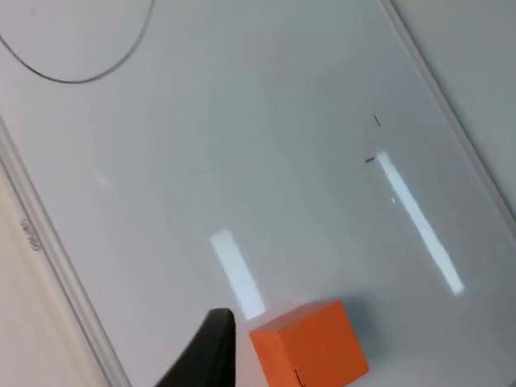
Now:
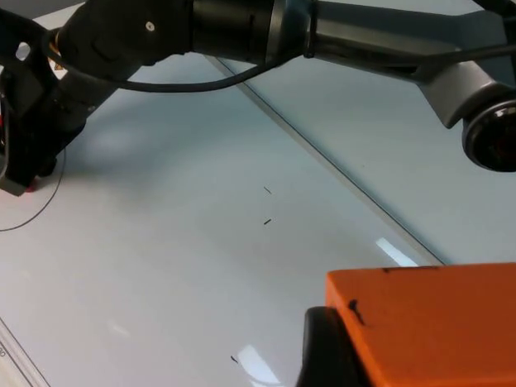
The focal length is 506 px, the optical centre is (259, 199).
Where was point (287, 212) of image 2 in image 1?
[391, 154]
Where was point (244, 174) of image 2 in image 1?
[353, 91]
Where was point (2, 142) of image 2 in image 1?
out of view
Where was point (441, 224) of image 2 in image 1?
out of view
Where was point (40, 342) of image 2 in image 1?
[89, 242]
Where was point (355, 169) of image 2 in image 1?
[472, 120]
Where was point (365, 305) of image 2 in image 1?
moved
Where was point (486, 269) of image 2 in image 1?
moved
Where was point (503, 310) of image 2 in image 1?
moved
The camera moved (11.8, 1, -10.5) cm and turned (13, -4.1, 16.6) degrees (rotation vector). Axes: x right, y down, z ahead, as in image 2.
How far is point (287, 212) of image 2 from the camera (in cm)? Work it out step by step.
Match in image 1: (391, 154)
Lens distortion: small
With the camera's turn undone = (391, 154) rotated by (-13, 4.1, -16.6) degrees = (428, 226)
Shift in x = 428 - 287 = 141 px
Pixels from centre = 428 - 259 = 169 px
Depth = (focal length · move right - pixels from centre · move ahead) / shift = (506 · 11.8 - 169 · (-10.5)) / 141 = (5970.8 - (-1774.5)) / 141 = 7745.3 / 141 = 54.9 cm
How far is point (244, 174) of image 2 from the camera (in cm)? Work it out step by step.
Match in image 1: (353, 91)
Lens distortion: small
With the camera's turn undone = (353, 91) rotated by (-13, 4.1, -16.6) degrees = (369, 178)
Shift in x = 369 - 244 = 125 px
Pixels from centre = 369 - 259 = 110 px
Depth = (focal length · move right - pixels from centre · move ahead) / shift = (506 · 11.8 - 110 · (-10.5)) / 125 = (5970.8 - (-1155)) / 125 = 7125.8 / 125 = 57.0 cm
